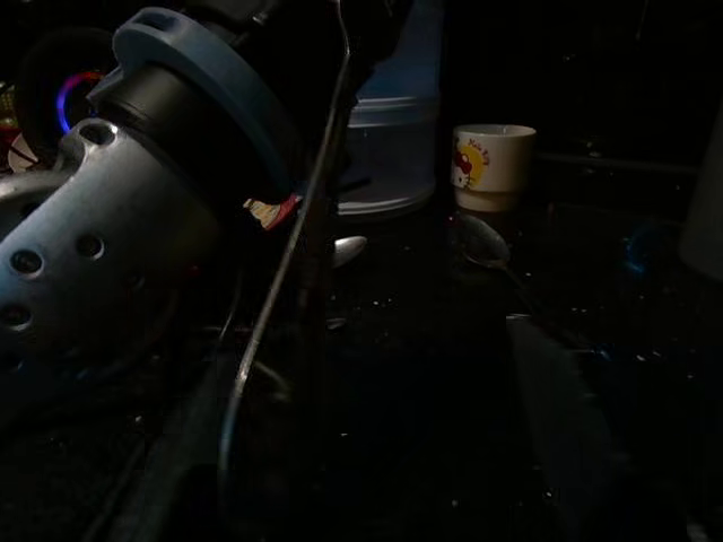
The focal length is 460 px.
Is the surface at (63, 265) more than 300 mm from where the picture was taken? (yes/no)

No

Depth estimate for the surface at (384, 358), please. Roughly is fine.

~259 mm

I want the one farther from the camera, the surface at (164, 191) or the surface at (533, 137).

The surface at (533, 137)

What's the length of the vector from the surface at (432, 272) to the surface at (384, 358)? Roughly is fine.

~123 mm

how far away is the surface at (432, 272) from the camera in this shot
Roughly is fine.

~365 mm

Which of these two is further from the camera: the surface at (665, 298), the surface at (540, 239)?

The surface at (540, 239)

